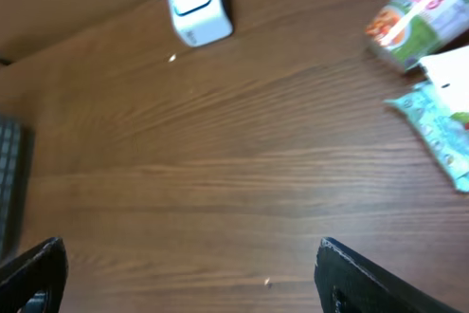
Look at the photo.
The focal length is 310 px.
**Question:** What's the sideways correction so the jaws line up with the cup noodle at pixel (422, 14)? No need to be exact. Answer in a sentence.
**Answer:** Lining my fingers up with the cup noodle at pixel (422, 14) takes a sideways move of 24 cm right.

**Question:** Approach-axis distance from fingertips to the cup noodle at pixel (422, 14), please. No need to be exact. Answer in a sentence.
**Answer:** Along where the gripper points, the separation between its tips and the cup noodle at pixel (422, 14) is 27 cm.

